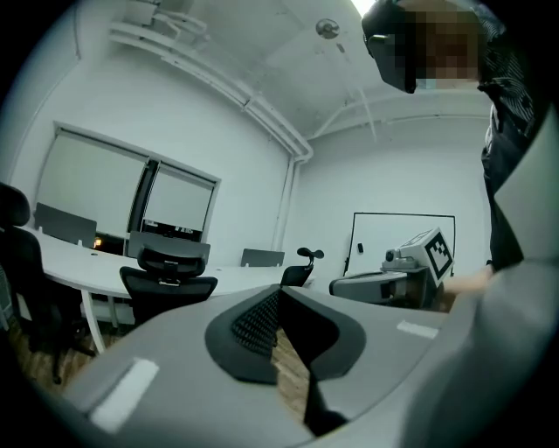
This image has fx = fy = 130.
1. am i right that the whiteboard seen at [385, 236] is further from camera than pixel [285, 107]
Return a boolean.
False
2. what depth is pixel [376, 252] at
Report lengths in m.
Approximately 1.353 meters
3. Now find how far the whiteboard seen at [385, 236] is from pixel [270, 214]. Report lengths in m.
Approximately 1.724 meters
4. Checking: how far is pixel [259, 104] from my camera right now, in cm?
Approximately 152.1 centimeters
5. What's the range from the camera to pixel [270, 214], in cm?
Approximately 224.4 centimeters
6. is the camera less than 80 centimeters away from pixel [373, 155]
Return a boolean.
False
